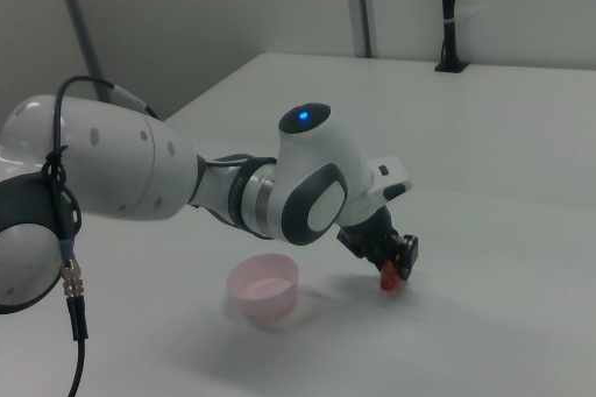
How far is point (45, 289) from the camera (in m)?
0.578
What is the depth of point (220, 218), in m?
0.946
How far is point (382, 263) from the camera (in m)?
1.140
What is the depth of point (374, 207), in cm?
97.7
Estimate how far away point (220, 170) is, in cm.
90.8
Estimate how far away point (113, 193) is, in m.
0.658
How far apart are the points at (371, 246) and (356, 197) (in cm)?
14.7
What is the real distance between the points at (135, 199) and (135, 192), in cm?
0.9
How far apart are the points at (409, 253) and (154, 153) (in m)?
0.467
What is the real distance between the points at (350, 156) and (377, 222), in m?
0.132
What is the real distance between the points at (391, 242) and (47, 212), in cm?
56.8
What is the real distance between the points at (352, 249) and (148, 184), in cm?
49.0
